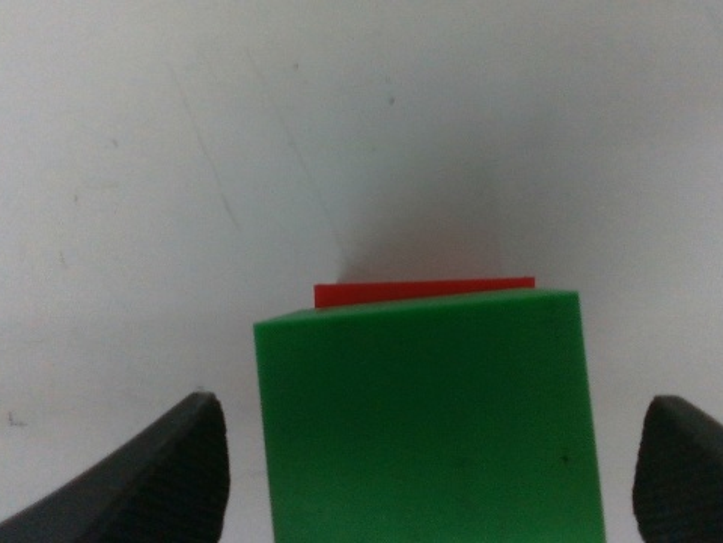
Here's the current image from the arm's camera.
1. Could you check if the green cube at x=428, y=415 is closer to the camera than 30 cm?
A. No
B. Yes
B
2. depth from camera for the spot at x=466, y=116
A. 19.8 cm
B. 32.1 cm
A
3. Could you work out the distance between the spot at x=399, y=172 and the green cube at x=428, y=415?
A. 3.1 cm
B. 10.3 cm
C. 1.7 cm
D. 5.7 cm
B
